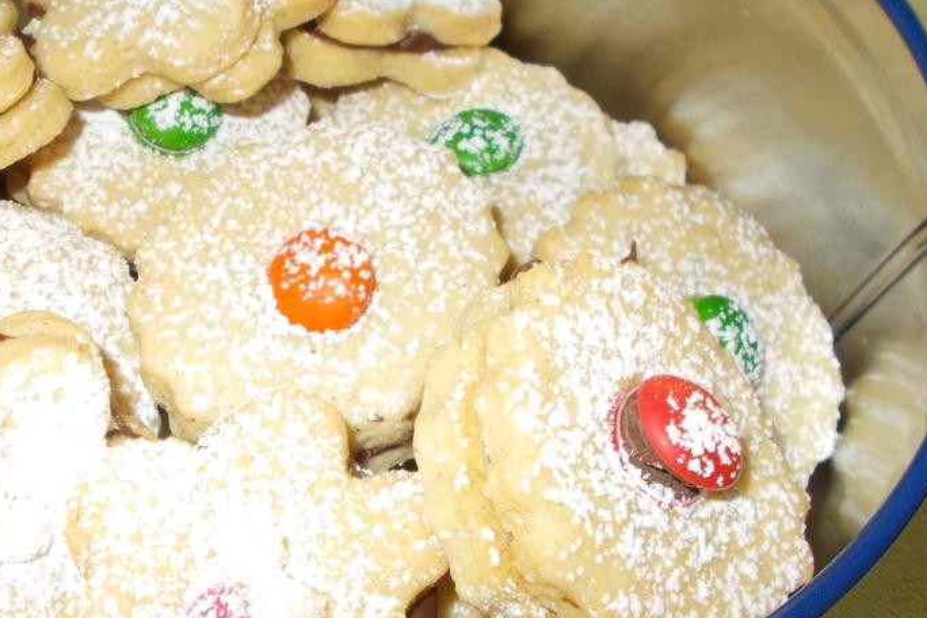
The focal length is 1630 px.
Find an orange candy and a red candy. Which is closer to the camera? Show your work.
Orange candy: at (321, 279), depth ≈ 21.5 cm
Red candy: at (689, 433), depth ≈ 18.8 cm
Comparison: 18.8 < 21.5
Answer: red candy
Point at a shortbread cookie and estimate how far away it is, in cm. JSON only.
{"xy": [606, 473], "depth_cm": 19.2}
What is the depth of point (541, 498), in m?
0.187
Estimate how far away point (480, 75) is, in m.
0.256
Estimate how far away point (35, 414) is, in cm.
19.6
